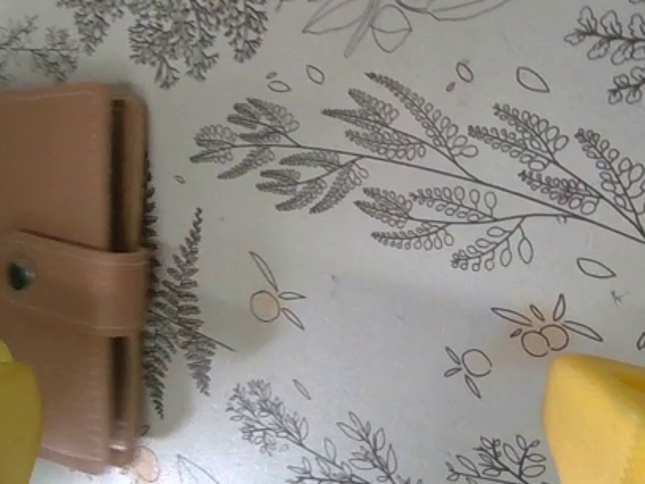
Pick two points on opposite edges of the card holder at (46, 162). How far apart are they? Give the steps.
Actual span ≈ 10.7 cm
Opposite edges: (45, 90), (54, 461)
Span in the image = √((54 - 45)² + (461 - 90)²) = 371 px
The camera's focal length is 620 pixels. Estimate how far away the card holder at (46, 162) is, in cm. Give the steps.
Depth = focal length × actual span / span in the image = 620 × 10.7 / 371 = 17.9 cm
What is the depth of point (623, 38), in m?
0.110
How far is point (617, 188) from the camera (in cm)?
11.1
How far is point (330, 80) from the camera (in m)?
0.142
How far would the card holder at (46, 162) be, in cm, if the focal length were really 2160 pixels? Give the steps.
Depth = focal length × actual span / span in the image = 2160 × 10.7 / 371 = 62.3 cm
